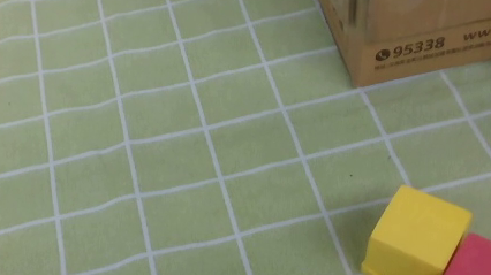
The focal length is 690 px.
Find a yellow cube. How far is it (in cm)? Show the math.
Position in the image: (420, 230)
Endpoints: (377, 223), (449, 259)
Apparent span = sqrt((449 - 377)**2 + (259 - 223)**2) = 80 px
Real span ~ 3.5 cm
Depth = focal length * real span / apparent span = 690 * 3.5 / 80 = 30.2 cm
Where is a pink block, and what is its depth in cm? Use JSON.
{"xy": [485, 274], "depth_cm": 30.7}
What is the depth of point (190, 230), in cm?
38.4
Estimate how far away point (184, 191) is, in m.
0.401
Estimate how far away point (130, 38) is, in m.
0.487
